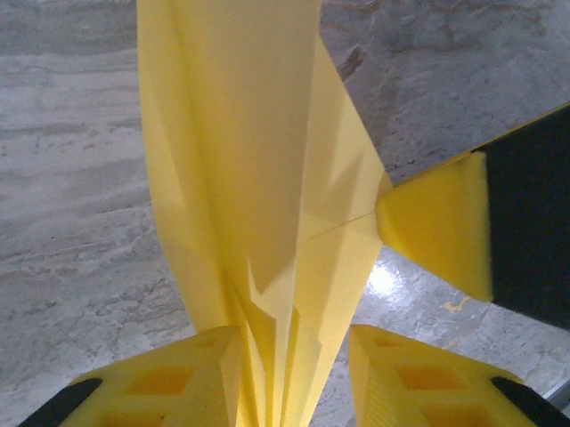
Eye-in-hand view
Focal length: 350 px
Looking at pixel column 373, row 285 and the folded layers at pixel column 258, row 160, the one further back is pixel column 373, row 285.
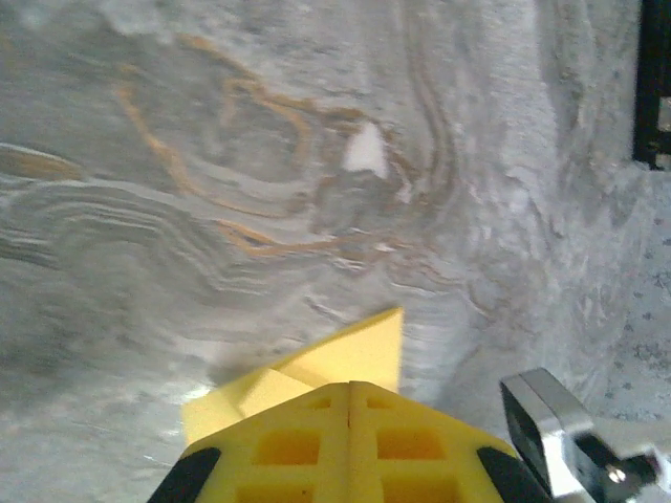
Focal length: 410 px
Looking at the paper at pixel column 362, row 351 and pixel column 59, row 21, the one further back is the paper at pixel column 362, row 351.
